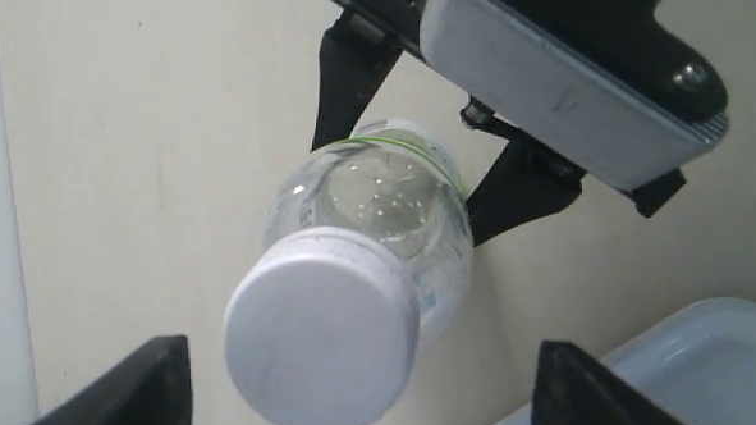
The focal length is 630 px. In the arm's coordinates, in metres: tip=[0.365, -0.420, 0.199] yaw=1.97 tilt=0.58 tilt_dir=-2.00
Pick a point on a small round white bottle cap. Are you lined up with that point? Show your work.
Small round white bottle cap: at (322, 316)
Going straight down, the gripper lands at: (370, 385)
Offset right in the image ≈ -0.006 m
Offset up in the image ≈ 0.013 m
Image right, in the arm's axes = (cos(yaw), sin(yaw)) = (cos(1.97), sin(1.97)) = (-0.389, 0.921)
Image up, in the arm's axes = (-sin(yaw), cos(yaw)) = (-0.921, -0.389)
Move = offset right × image right + offset up × image up = -0.006 × (-0.389, 0.921) + 0.013 × (-0.921, -0.389) = (-0.010, -0.011) m
Goal = tip + move = (0.365, -0.420) + (-0.010, -0.011) = (0.355, -0.431) m
Length of the move = √((-0.010)² + (-0.011)²) = 0.015 m
Lined up (within 0.02 m)? 0.015 < 0.02, so yes
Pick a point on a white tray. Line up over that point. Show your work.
White tray: at (704, 364)
Going straight down, the gripper lands at: (370, 385)
Offset right in the image ≈ 0.071 m
Offset up in the image ≈ -0.024 m, ignoring height (the point only appears above the landing spot because of the viewpoint)
Image right, in the arm's axes = (cos(yaw), sin(yaw)) = (cos(1.97), sin(1.97)) = (-0.389, 0.921)
Image up, in the arm's axes = (-sin(yaw), cos(yaw)) = (-0.921, -0.389)
Move = offset right × image right + offset up × image up = 0.071 × (-0.389, 0.921) + (-0.024) × (-0.921, -0.389) = (-0.006, 0.075) m
Goal = tip + move = (0.365, -0.420) + (-0.006, 0.075) = (0.359, -0.345) m
Length of the move = √((-0.006)² + 0.075²) = 0.075 m
Lined up already (within 0.02 m)? 0.075 ≥ 0.02, so no
